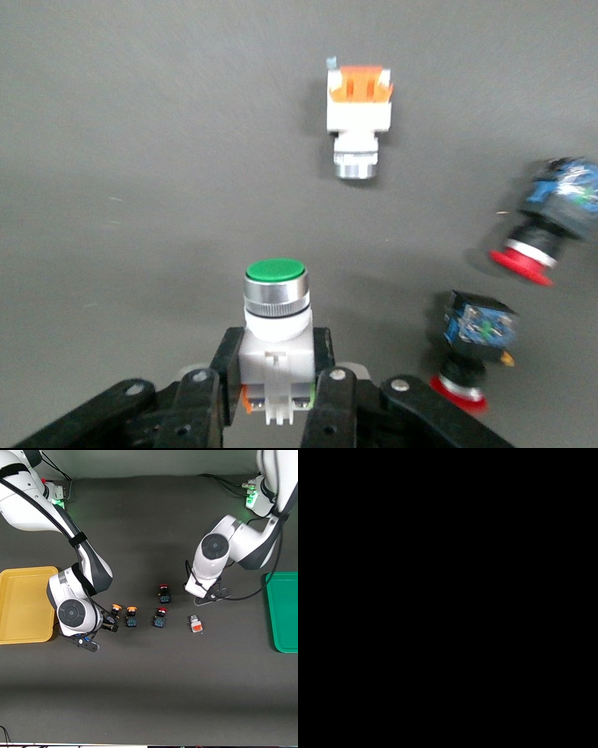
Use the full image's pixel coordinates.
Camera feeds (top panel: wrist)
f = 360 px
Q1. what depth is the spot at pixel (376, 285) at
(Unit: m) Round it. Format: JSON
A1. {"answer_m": 0.26}

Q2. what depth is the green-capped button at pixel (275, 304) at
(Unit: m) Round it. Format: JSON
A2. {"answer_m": 0.14}

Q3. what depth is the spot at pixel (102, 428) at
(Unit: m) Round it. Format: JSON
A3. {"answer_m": 0.09}

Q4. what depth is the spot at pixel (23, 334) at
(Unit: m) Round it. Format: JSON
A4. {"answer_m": 0.28}

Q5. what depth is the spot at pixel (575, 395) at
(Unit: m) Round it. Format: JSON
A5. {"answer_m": 0.27}

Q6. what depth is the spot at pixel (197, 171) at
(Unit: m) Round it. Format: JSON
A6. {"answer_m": 0.25}

